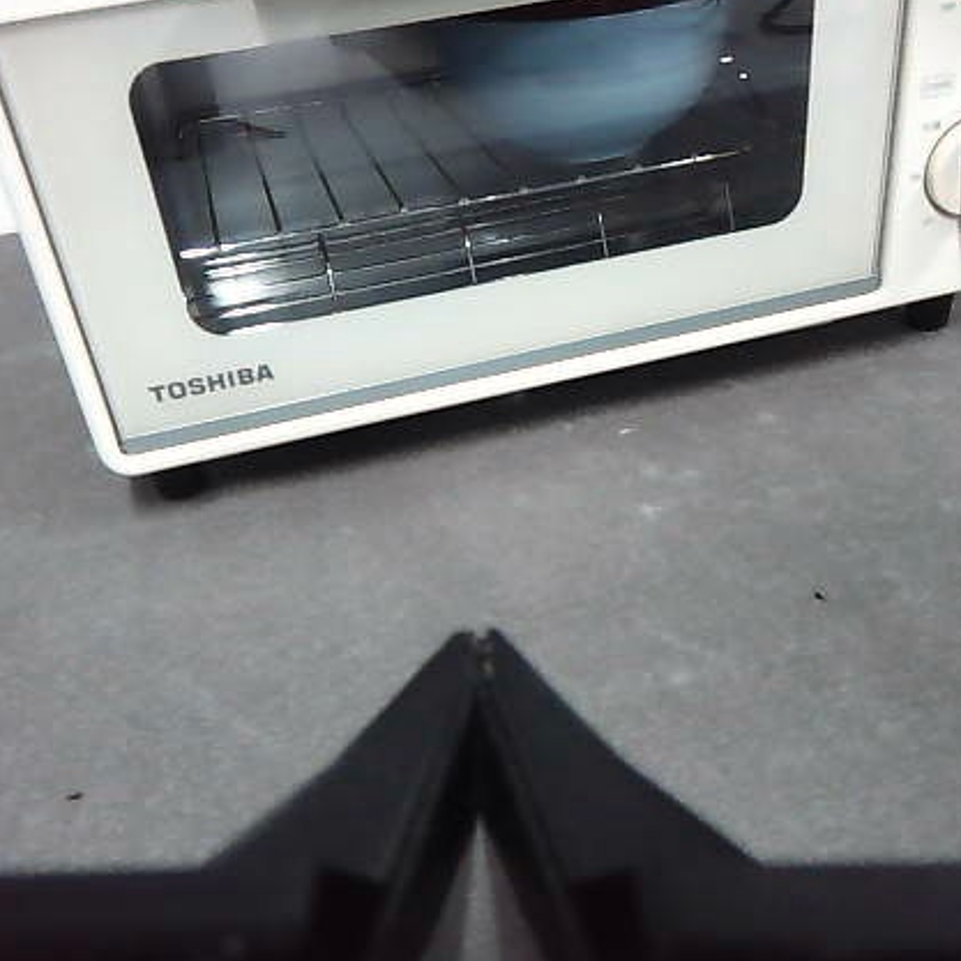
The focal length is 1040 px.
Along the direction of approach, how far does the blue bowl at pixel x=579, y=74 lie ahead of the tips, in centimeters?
26.1 centimeters.

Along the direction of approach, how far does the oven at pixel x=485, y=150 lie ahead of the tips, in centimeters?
25.8 centimeters.

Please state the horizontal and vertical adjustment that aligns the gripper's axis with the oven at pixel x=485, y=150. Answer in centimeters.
Right: 0.2 centimeters, up: 4.3 centimeters.

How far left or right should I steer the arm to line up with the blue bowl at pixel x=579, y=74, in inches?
Right: 1.3 inches.

